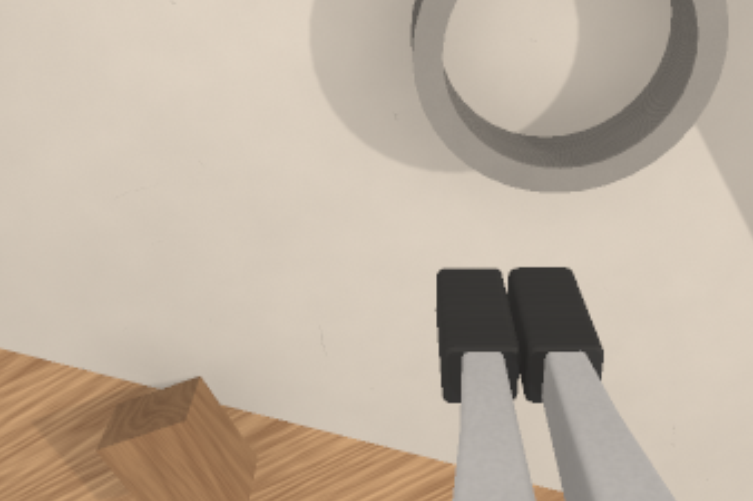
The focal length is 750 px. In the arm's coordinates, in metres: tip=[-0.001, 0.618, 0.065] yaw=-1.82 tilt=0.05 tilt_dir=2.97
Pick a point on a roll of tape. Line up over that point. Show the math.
Roll of tape: pixel (636, 121)
Spot straight below the gripper: (451, 45)
Offset right in the image: about 0.060 m
Offset up in the image: about -0.022 m
Image right, in the arm's axes = (cos(yaw), sin(yaw)) = (cos(-1.82), sin(-1.82)) = (-0.247, -0.969)
Image up, in the arm's axes = (-sin(yaw), cos(yaw)) = (0.969, -0.247)
Move = offset right * image right + offset up * image up = 0.060 * (-0.247, -0.969) + (-0.022) * (0.969, -0.247) = (-0.036, -0.053) m
Target = tip + move = (-0.001, 0.618) + (-0.036, -0.053) = (-0.037, 0.565) m
Distance to move = sqrt((-0.036)^2 + (-0.053)^2) = 0.064 m
Lined up already (within 0.02 m)? 0.064 >= 0.02, so no
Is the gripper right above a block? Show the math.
Block: pixel (179, 455)
Spot straight below the gripper: (451, 45)
Offset right in the image: about -0.103 m
Offset up in the image: about -0.156 m
Image right, in the arm's axes = (cos(yaw), sin(yaw)) = (cos(-1.82), sin(-1.82)) = (-0.247, -0.969)
Image up, in the arm's axes = (-sin(yaw), cos(yaw)) = (0.969, -0.247)
Move = offset right * image right + offset up * image up = -0.103 * (-0.247, -0.969) + (-0.156) * (0.969, -0.247) = (-0.126, 0.138) m
Target = tip + move = (-0.001, 0.618) + (-0.126, 0.138) = (-0.127, 0.756) m
Distance to move = sqrt((-0.126)^2 + 0.138^2) = 0.187 m
Lined up (within 0.02 m)? 0.187 >= 0.02, so no
